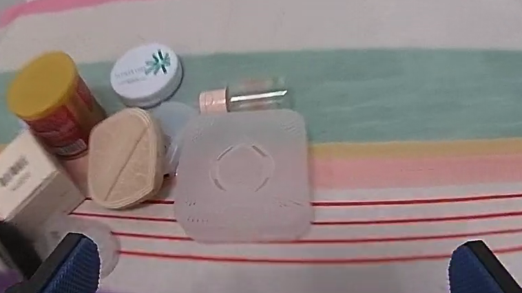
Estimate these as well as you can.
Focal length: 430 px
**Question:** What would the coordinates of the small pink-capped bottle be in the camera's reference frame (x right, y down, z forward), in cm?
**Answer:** -1.7, -1.5, 29.5

